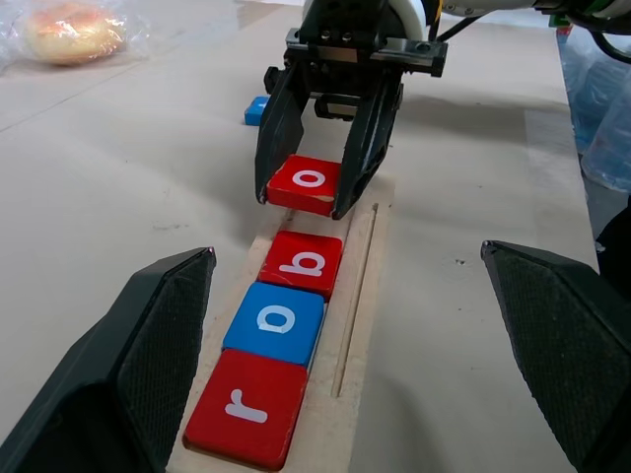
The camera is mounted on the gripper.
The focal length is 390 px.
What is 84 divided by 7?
12
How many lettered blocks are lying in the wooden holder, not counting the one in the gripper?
There are three lettered blocks lying in the holder.
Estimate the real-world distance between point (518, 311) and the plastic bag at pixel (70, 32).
Close to 39.0 centimetres.
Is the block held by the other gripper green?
No, it isn't green.
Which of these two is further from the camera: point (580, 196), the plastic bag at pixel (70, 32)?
The plastic bag at pixel (70, 32).
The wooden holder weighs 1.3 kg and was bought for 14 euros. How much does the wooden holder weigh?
The wooden holder weighs 1.3 kg.
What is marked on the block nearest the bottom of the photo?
A white letter r
